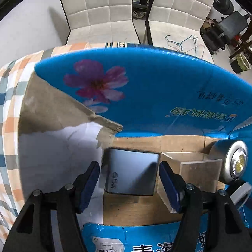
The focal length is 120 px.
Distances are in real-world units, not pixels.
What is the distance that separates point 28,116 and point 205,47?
921mm

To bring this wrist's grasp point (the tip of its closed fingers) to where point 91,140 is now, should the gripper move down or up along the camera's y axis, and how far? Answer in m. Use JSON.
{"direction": "up", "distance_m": 0.024}

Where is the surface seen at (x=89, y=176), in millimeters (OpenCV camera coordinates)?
(-29, 40, 85)

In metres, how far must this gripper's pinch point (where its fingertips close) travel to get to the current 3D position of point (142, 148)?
0.038

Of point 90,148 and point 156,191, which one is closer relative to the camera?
point 90,148

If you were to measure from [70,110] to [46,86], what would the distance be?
33 mm

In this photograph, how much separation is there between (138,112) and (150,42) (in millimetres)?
610

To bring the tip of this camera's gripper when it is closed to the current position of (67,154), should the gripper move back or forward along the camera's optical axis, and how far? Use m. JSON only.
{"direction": "back", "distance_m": 0.022}

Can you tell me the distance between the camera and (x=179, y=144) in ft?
0.532

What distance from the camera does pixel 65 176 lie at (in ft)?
0.333

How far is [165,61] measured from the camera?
63 millimetres

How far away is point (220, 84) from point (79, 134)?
143 mm

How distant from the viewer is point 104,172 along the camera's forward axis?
0.478 ft

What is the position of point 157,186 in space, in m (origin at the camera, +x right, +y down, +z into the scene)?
(0.047, 0.090, 0.156)

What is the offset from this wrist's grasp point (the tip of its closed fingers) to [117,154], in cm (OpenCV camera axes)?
(-1.1, -1.1, -0.3)

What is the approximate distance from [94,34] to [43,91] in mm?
706

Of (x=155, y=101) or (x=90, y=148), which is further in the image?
(x=90, y=148)

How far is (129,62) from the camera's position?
0.214 ft

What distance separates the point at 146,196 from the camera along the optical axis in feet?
0.503

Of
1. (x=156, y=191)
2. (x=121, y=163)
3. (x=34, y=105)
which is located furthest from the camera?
(x=156, y=191)

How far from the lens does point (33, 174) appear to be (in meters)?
0.064

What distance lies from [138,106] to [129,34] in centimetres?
64.7

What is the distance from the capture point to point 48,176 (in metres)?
0.080

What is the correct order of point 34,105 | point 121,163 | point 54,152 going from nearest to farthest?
point 34,105 → point 54,152 → point 121,163

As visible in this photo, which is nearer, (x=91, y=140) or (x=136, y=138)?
(x=91, y=140)

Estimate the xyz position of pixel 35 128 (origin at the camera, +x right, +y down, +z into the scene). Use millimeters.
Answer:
(-67, 1, 69)

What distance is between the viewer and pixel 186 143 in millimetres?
163
